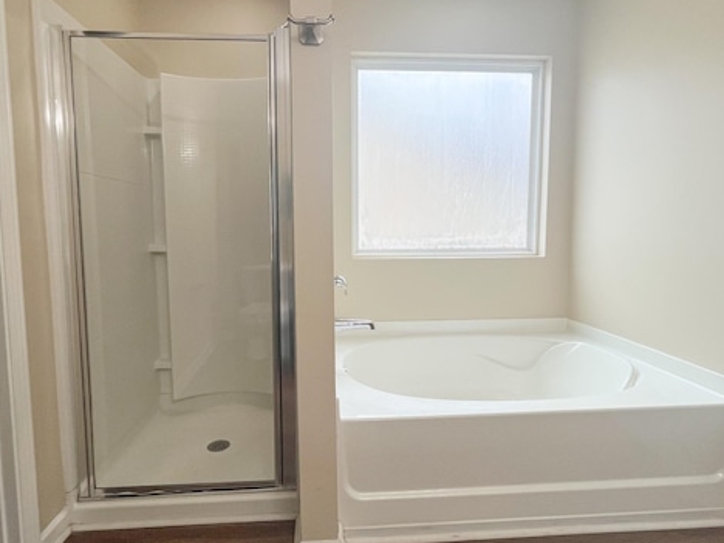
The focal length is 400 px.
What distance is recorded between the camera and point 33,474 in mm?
1245

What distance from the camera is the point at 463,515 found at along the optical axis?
1.47 metres

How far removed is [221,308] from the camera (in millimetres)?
2086

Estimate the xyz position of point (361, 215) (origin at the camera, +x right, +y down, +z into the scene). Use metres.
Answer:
(-0.01, -0.34, 2.37)

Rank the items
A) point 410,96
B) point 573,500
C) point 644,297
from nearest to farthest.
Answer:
point 573,500 → point 644,297 → point 410,96

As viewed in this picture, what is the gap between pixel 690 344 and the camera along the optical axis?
173 centimetres

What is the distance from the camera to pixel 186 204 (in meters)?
2.02

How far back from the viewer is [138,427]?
195cm

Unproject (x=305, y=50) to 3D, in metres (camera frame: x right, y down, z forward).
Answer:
(-0.17, -0.65, 1.12)

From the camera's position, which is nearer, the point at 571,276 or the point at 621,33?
the point at 621,33

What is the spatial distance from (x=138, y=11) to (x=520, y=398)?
9.77 feet

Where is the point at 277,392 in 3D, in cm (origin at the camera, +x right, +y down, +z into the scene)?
(-33, 47, 155)

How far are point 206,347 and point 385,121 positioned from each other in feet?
5.39

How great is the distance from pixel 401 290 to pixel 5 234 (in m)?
1.80

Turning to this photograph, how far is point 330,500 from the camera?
1.31 meters

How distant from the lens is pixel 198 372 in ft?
7.01

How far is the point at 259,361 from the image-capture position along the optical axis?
6.47ft

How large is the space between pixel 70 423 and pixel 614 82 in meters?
2.90

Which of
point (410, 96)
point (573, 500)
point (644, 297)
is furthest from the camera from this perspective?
point (410, 96)

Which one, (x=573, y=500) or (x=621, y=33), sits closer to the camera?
(x=573, y=500)

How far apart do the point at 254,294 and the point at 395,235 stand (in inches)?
36.8

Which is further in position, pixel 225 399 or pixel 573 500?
pixel 225 399

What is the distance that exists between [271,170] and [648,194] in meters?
1.73
